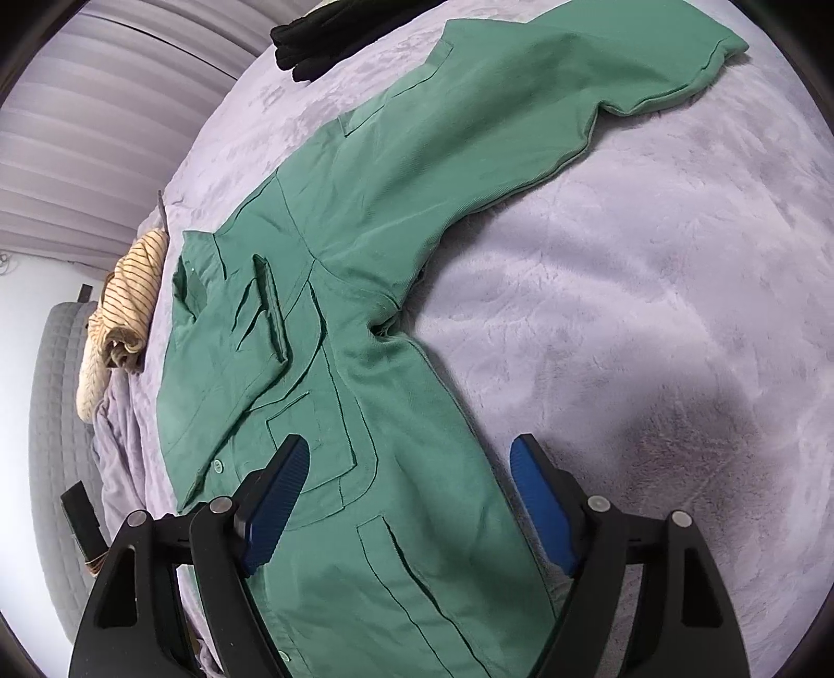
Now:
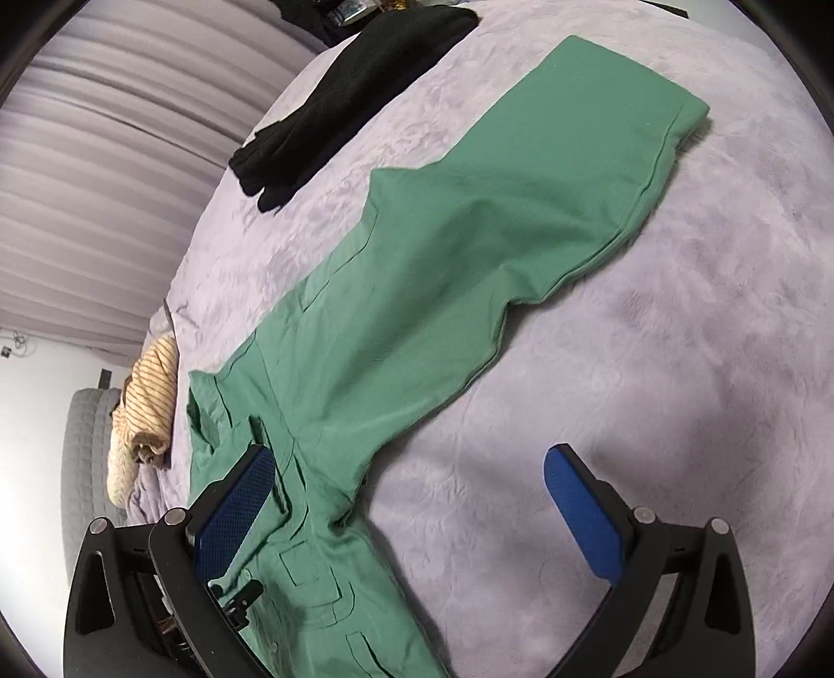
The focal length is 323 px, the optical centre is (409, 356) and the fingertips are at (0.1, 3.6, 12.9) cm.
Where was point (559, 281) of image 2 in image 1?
[642, 103]
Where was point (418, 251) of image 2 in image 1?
[507, 60]
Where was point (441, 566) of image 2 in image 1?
[529, 382]
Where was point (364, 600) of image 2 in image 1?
[410, 445]
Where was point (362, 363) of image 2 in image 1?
[422, 161]
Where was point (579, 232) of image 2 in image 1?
[656, 74]
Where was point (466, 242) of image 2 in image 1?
[557, 61]
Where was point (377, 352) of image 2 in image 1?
[443, 149]
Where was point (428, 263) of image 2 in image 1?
[517, 71]
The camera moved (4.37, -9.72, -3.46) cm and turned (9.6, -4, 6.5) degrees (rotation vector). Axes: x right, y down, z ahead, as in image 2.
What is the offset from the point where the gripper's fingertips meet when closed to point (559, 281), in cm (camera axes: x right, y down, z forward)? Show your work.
In image 1: (642, 103)
Lens distortion: too large to triangulate
Depth by eye ≈ 14.7 cm
Right of the camera ≈ 7.6 cm
Down from the camera ≈ -3.8 cm
Offset = (right, down, depth) - fingertips = (7.6, -3.8, 14.7) - (0.1, 3.6, 12.9) = (7.5, -7.4, 1.8) cm
Between the fingers? no
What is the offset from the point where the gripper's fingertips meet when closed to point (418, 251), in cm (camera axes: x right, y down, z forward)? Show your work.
In image 1: (507, 60)
Lens distortion: too large to triangulate
Depth by eye ≈ 18.2 cm
Right of the camera ≈ 0.6 cm
Down from the camera ≈ -6.1 cm
Offset = (right, down, depth) - fingertips = (0.6, -6.1, 18.2) - (0.1, 3.6, 12.9) = (0.5, -9.7, 5.3) cm
Between the fingers? no
